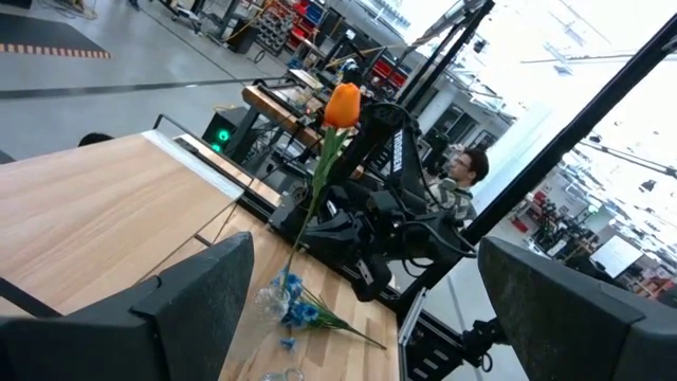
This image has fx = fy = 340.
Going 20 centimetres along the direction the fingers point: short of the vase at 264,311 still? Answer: yep
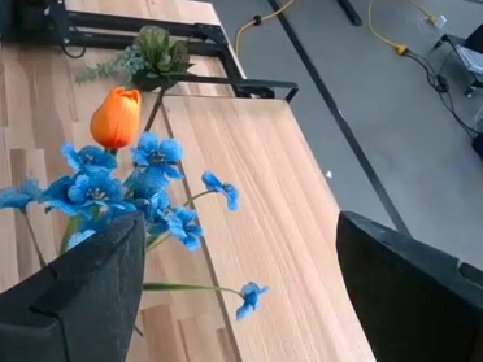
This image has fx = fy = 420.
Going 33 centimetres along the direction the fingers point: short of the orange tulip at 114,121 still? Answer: nope
